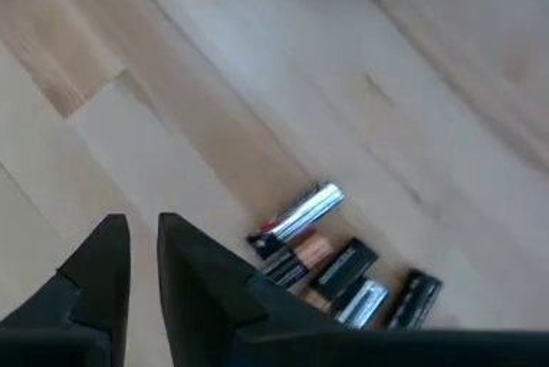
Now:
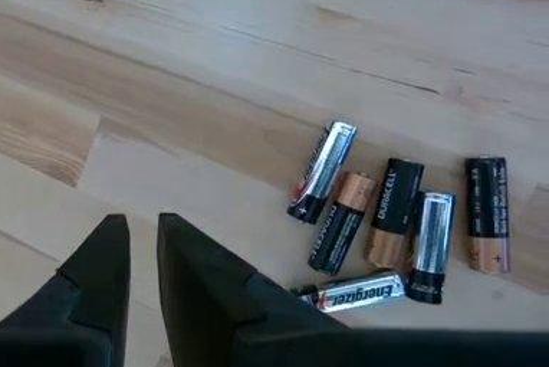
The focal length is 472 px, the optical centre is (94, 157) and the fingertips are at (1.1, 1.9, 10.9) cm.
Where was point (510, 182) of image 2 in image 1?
[435, 304]
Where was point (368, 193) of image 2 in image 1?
[322, 257]
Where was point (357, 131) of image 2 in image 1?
[341, 201]
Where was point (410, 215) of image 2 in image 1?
[345, 291]
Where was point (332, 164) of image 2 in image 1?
[307, 218]
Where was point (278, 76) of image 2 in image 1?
[298, 115]
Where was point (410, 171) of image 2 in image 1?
[365, 256]
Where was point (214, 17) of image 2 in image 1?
[273, 34]
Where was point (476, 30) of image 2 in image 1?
[480, 168]
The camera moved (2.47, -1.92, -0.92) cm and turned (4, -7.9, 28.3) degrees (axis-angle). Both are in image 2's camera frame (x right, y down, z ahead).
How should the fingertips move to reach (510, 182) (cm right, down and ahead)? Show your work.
Same point in image 1: (435, 304)
Lens distortion: small
With the camera's turn undone = (435, 304) rotated by (-4, 7.9, -28.3) degrees = (593, 137)
Parallax in x = 593 - 510 = 83 px
Pixels from centre = 593 - 94 = 499 px
Depth = (focal length * move right - pixels from centre * move ahead) / parallax = (472 * 2.47 - 499 * (-0.92)) / 83 = (1165.84 - (-459.08)) / 83 = 1624.92 / 83 = 19.6 cm
Right of the camera: about 17.5 cm
Down from the camera: about 1.1 cm
Offset = (right, down, depth) - fingertips = (17.5, 1.1, 19.6) - (1.1, 1.9, 10.9) = (16.4, -0.8, 8.7) cm
Is that point where the fingertips would close? no
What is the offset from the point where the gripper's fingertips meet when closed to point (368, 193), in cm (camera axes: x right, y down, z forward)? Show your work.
Same point in image 1: (322, 257)
Lens distortion: small
With the camera's turn undone = (322, 257) rotated by (-4, 7.9, -28.3) degrees = (440, 151)
Parallax in x = 440 - 368 = 72 px
Pixels from centre = 440 - 94 = 346 px
Depth = (focal length * move right - pixels from centre * move ahead) / parallax = (472 * 2.47 - 346 * (-0.92)) / 72 = (1165.84 - (-318.32)) / 72 = 1484.16 / 72 = 20.6 cm
Right of the camera: about 12.1 cm
Down from the camera: about 1.6 cm
Offset = (right, down, depth) - fingertips = (12.1, 1.6, 20.6) - (1.1, 1.9, 10.9) = (11.0, -0.3, 9.7) cm
Is that point where the fingertips would close? no
